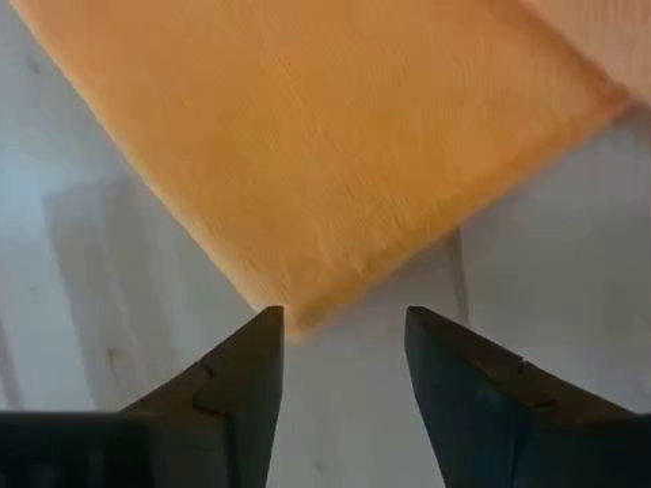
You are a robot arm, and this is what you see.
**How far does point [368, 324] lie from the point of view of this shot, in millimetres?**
About 127 millimetres.

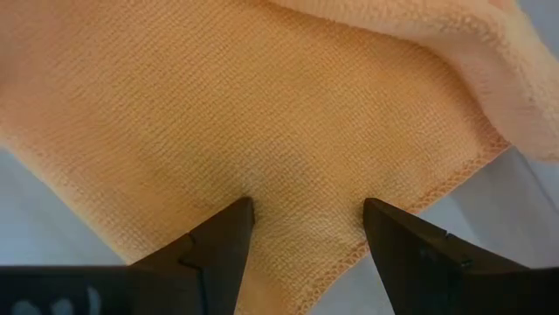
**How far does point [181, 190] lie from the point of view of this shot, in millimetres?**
About 101 millimetres.

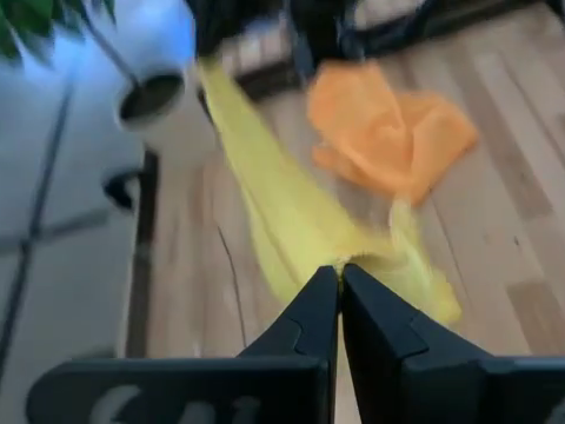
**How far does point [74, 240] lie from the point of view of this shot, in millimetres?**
About 1946 millimetres.

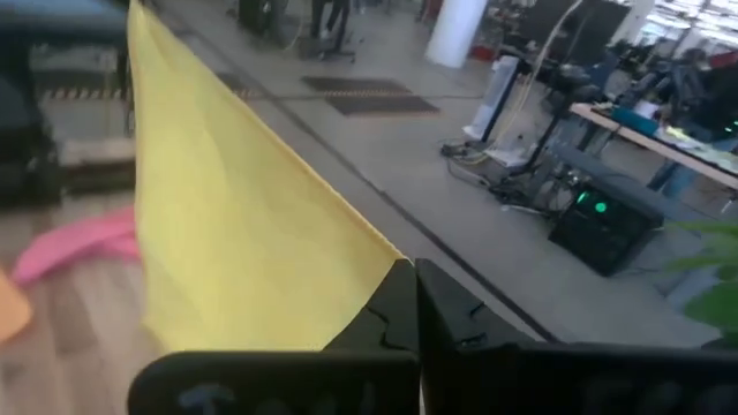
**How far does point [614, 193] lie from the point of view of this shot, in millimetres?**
About 2326 millimetres.

